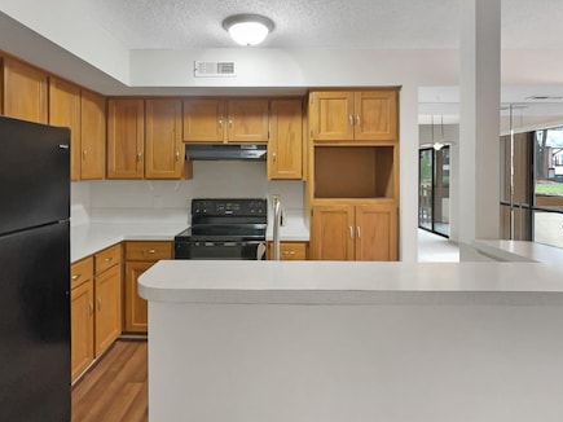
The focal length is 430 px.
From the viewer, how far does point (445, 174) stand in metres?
7.95

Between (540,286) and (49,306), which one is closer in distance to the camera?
(540,286)

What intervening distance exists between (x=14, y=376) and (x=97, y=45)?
6.66 ft

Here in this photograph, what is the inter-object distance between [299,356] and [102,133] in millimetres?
3156

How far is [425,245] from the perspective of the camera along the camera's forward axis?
24.0 ft

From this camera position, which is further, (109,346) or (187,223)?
(187,223)

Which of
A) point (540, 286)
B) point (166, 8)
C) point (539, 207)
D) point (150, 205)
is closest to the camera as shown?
point (540, 286)

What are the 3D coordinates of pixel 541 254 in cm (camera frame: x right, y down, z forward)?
(111, 18, 187)

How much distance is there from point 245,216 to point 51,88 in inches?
78.6

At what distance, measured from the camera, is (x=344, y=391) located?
1.36 metres

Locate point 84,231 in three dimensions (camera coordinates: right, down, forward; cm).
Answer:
(-183, 18, 389)

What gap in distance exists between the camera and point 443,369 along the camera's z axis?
1362 millimetres

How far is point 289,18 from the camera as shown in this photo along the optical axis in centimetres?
268

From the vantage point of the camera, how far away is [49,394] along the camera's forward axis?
6.95 ft

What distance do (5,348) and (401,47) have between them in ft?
10.6

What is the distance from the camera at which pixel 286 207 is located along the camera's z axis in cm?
424

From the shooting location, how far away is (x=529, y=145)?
4942 millimetres

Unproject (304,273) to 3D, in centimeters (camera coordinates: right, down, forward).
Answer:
(8, 21, 142)

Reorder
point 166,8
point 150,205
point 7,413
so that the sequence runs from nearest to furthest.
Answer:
1. point 7,413
2. point 166,8
3. point 150,205

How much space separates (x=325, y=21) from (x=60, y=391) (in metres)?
2.66

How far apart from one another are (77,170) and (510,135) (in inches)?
168

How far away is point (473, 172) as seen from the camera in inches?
85.4

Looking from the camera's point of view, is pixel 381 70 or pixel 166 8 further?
pixel 381 70
